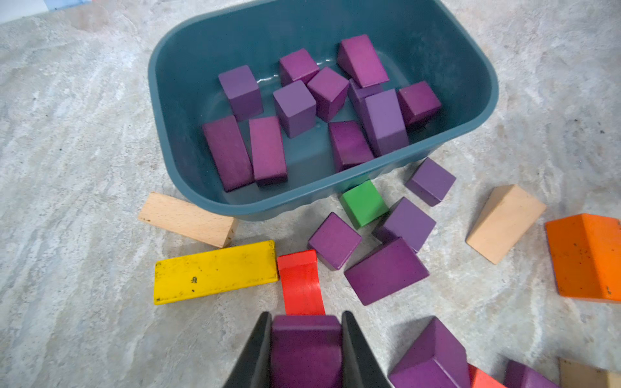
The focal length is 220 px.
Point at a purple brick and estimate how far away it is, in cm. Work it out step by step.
Position in the image: (306, 352)
Opposite edges: (270, 351), (342, 351)
Span in the image = 342 - 270 = 72 px
Real span ~ 2.5 cm
Depth = focal length * real span / span in the image = 220 * 2.5 / 72 = 7.6 cm
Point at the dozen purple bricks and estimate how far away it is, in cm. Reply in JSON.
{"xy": [295, 107], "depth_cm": 18.8}
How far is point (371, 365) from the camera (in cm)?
6.4
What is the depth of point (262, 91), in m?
0.23
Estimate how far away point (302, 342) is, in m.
0.08
